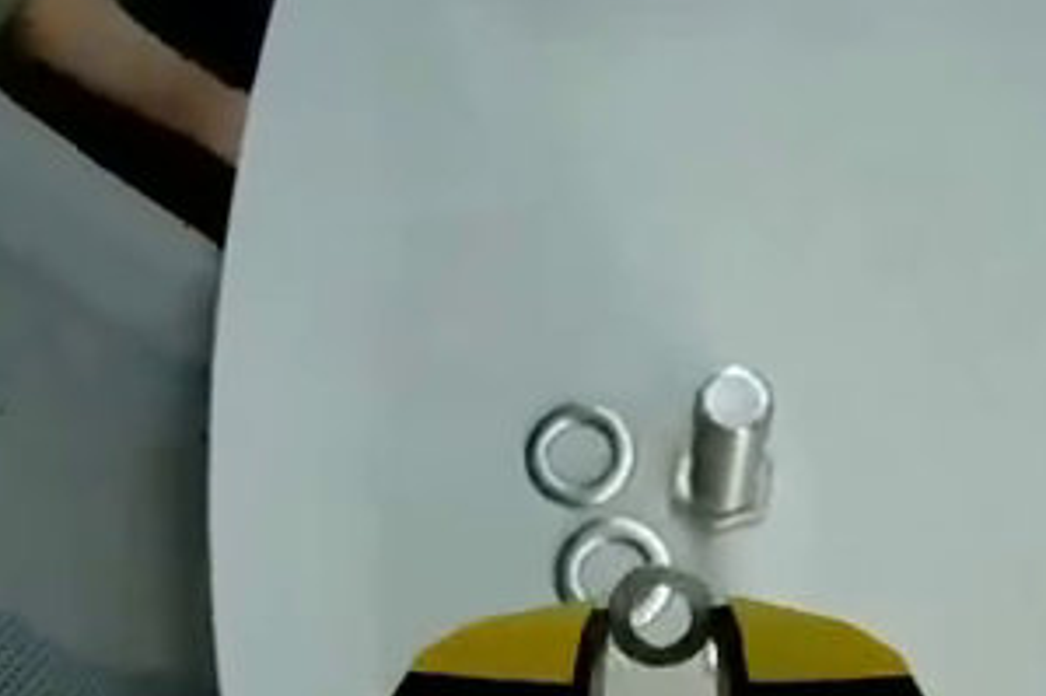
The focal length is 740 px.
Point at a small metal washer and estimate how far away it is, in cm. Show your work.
Location: (575, 417)
Edges: (526, 454), (634, 454)
Size in the image = 634 - 526 = 108 px
True size ≈ 3.5 cm
Distance = focal length × true size / size in the image = 740 × 3.5 / 108 = 24.0 cm
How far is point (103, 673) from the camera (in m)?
0.18
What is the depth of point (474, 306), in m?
0.27
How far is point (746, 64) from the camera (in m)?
0.35
